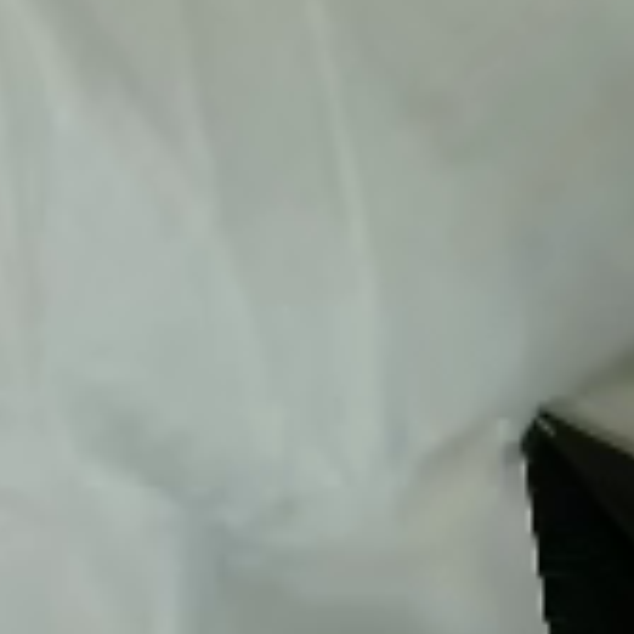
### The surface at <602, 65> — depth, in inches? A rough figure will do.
7 in

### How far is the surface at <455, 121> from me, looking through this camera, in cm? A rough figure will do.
18 cm

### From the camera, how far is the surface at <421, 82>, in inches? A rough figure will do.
7 in

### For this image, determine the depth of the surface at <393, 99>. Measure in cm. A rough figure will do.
18 cm

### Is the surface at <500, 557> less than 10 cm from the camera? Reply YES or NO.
NO

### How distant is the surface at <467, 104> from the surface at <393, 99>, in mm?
11 mm

